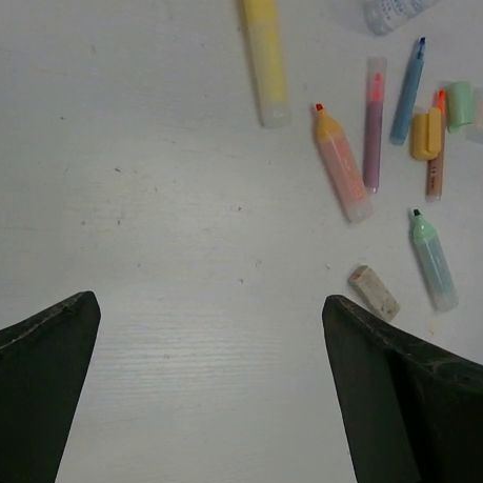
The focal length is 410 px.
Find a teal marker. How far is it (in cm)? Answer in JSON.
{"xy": [426, 242], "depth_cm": 37.8}
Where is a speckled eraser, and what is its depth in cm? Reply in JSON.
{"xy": [365, 281], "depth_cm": 35.4}
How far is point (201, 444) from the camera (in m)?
0.311
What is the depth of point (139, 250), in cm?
29.0
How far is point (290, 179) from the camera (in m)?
0.336
